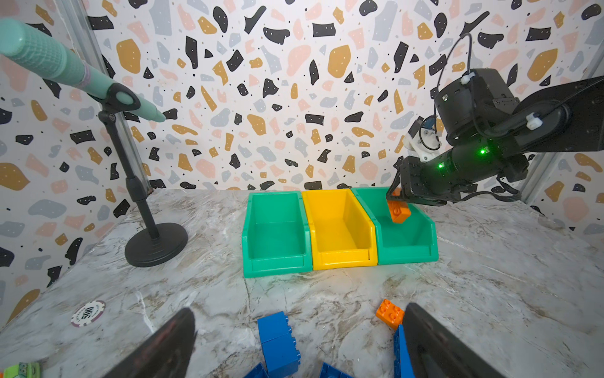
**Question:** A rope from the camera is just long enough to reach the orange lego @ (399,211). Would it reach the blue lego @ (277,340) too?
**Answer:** yes

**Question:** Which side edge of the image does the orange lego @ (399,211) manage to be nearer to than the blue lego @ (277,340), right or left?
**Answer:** right

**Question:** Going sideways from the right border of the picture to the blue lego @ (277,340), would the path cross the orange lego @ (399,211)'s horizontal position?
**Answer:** yes

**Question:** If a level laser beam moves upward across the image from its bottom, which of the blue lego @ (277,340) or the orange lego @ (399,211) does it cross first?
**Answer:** the blue lego

